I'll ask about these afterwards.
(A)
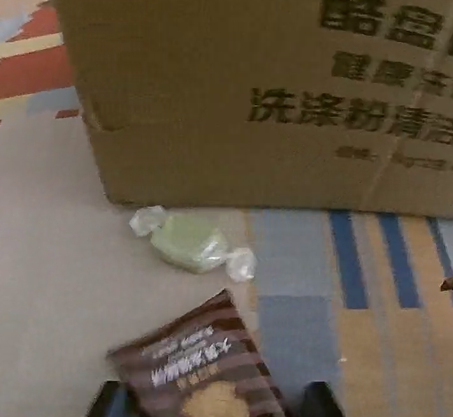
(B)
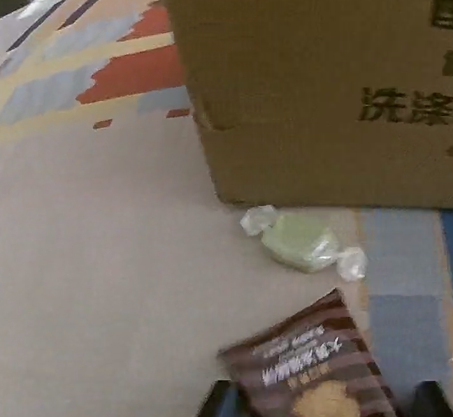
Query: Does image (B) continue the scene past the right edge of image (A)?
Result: No
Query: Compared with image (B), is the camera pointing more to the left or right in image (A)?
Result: Right
